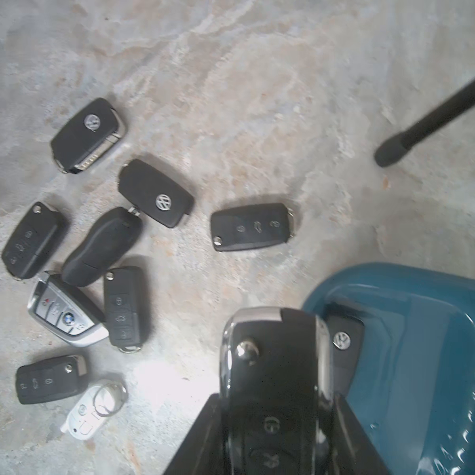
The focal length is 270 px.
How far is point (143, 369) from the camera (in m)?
0.25
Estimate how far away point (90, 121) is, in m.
0.23
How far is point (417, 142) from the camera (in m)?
0.19
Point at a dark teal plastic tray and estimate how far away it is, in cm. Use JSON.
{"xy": [470, 393], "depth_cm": 21.5}
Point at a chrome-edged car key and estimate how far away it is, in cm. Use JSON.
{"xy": [59, 305], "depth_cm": 24.0}
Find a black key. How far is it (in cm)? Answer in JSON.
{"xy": [251, 226], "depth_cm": 21.6}
